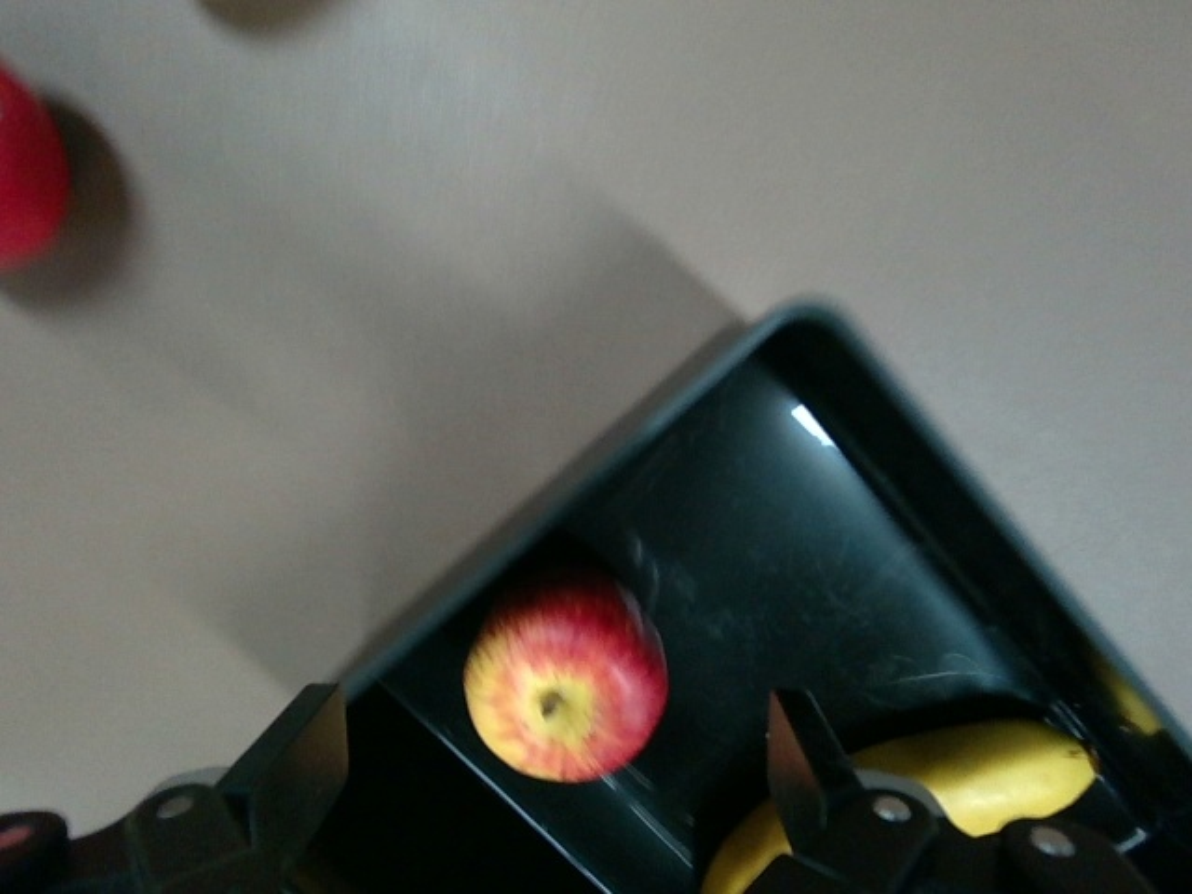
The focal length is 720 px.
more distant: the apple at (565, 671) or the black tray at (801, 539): The black tray
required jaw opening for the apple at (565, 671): 69 millimetres
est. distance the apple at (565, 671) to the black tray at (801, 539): 116 millimetres
